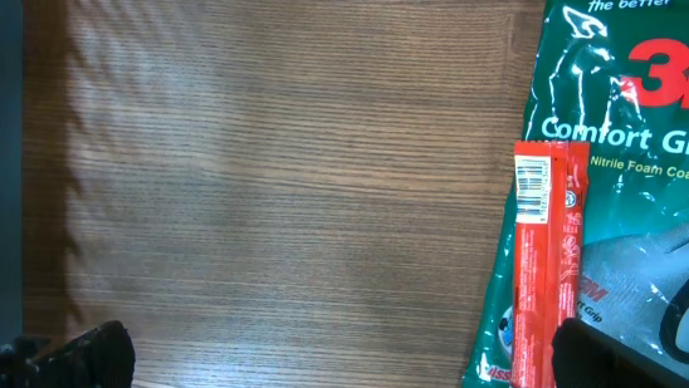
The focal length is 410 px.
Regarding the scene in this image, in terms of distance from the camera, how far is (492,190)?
21.3 cm

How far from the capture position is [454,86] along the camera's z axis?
0.212 meters

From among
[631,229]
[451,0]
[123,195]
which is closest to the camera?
[631,229]

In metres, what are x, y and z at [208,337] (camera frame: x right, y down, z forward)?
(-0.078, 0.082, 0.231)

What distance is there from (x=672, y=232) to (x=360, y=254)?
14.4cm

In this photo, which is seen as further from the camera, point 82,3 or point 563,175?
point 82,3

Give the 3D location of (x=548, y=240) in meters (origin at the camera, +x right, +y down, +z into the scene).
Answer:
(0.096, 0.022, 0.191)

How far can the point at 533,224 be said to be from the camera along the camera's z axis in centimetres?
19.2

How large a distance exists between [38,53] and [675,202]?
1.105 feet

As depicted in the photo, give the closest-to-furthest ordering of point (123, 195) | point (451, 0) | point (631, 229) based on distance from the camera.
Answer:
1. point (631, 229)
2. point (451, 0)
3. point (123, 195)

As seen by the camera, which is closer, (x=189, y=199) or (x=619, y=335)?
(x=619, y=335)

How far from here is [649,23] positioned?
0.594 ft

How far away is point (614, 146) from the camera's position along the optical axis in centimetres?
18.6

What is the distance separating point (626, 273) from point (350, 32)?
17.9 centimetres

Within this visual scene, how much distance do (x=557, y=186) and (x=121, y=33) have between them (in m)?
0.243

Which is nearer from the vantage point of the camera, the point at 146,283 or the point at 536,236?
the point at 536,236

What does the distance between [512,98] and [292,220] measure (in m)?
0.132

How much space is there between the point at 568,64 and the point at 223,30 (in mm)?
177

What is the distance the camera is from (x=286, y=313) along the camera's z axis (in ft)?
0.741

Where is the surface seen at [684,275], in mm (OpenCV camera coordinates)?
(150, 36, 177)

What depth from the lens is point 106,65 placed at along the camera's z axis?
22.9 centimetres

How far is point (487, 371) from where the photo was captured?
0.208 meters

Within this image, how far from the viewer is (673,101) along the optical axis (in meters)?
0.176
